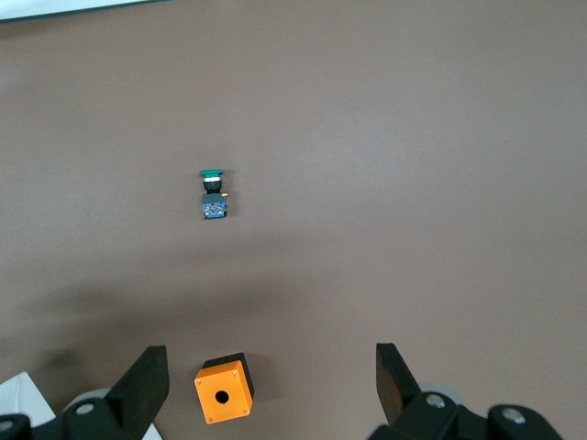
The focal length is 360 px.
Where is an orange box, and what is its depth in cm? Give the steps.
Location: (223, 382)
Endpoints: (217, 359), (232, 418)
Size in the image = sqrt((232 - 217)^2 + (418 - 359)^2) = 61 px
Actual size ≈ 9.6 cm
Depth = focal length * actual size / size in the image = 360 * 9.6 / 61 = 56.7 cm
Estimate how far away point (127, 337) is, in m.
0.62
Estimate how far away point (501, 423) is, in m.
0.09
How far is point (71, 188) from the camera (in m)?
0.60
